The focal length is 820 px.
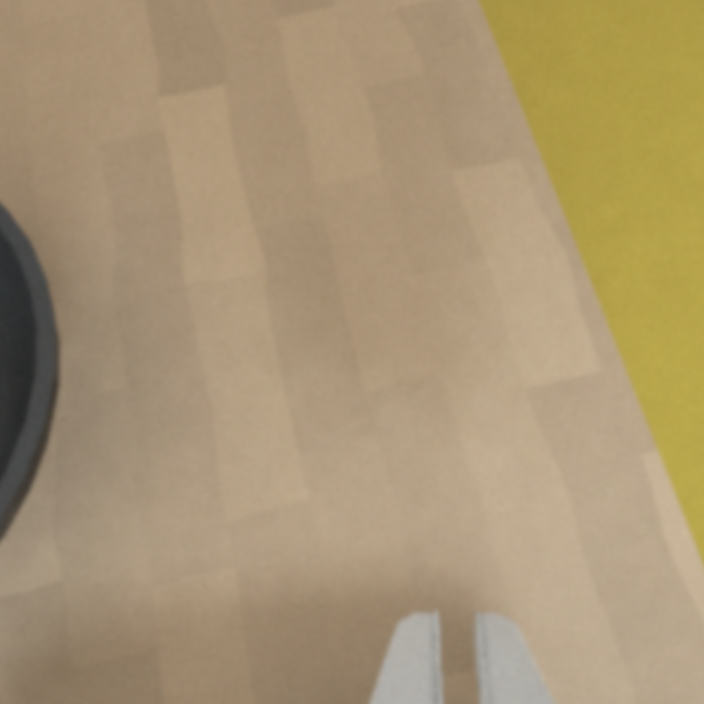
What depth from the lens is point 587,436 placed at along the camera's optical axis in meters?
0.154

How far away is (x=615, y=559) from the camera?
0.145 metres

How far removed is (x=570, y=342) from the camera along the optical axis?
0.530 ft

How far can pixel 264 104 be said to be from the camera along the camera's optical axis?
0.191 m

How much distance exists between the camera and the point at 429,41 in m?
0.195

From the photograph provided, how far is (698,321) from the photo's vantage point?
162 mm

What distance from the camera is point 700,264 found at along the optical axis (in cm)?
16.7

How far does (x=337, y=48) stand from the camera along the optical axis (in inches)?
7.73

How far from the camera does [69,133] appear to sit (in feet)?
0.630

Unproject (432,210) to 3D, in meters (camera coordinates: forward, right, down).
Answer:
(0.176, 0.018, -0.031)

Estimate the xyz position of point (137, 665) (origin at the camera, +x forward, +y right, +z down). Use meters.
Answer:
(0.144, -0.036, 0.053)
